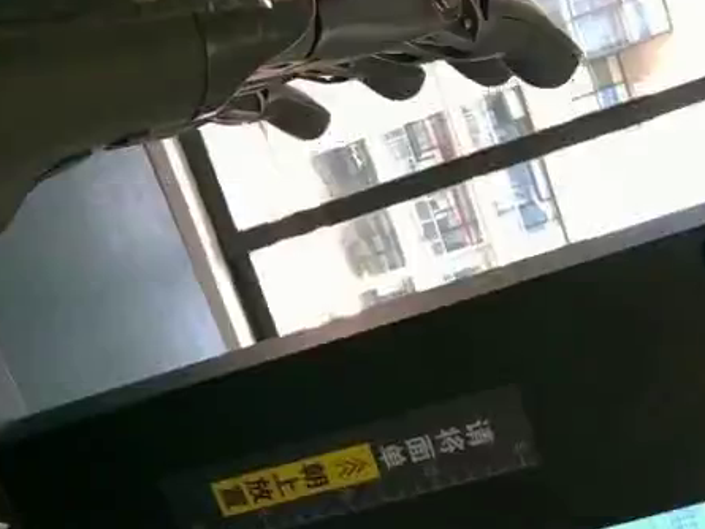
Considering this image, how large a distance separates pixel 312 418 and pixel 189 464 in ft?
0.254

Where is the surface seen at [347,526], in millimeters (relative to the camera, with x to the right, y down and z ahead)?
(-2, 145, 383)

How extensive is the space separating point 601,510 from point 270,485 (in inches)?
7.08

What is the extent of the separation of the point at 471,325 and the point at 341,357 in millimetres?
70

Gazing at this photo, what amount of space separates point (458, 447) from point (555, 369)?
0.067 metres

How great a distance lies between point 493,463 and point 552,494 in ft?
0.117

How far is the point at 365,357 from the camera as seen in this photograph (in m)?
0.358

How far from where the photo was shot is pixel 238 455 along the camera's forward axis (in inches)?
15.09

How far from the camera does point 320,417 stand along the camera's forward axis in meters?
0.370

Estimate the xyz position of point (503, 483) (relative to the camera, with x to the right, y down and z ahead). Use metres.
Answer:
(0.081, 0.117, 0.363)

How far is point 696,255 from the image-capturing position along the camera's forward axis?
12.52 inches

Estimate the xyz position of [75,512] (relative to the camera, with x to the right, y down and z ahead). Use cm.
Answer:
(-15.9, 14.3, 40.6)

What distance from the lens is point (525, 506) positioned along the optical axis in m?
0.364

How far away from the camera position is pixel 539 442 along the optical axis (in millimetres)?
354

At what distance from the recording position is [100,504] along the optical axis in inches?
15.85

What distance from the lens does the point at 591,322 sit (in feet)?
1.095

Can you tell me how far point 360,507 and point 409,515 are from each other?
0.089ft

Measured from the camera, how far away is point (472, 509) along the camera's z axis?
369mm
